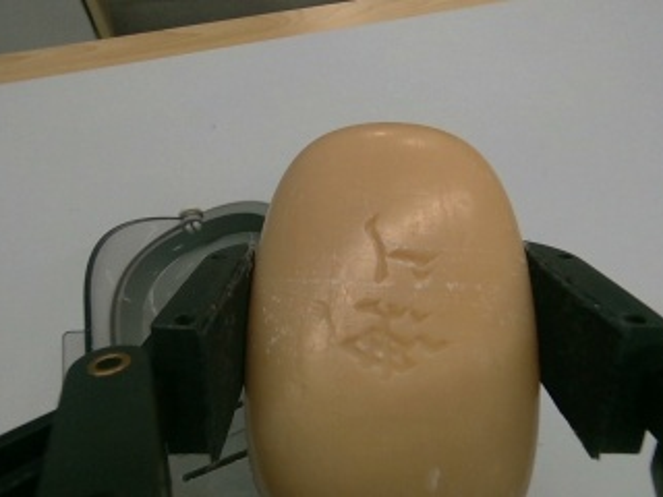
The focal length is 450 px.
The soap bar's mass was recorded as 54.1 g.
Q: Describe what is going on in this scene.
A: Two dark gripper jaws hold a rounded, peach-coloured bar of soap with characters pressed into its face. Behind it is a pale surface with a light brown edge, and a clear and grey rounded object sits partly hidden on the left.
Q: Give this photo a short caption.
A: Soap bar held in a dark gripper
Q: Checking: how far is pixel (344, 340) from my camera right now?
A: 8 centimeters.
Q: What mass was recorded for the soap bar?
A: The soap bar's recorded mass is 54.1 g.
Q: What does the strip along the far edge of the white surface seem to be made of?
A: Light wood
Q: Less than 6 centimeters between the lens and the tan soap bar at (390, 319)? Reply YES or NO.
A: NO.
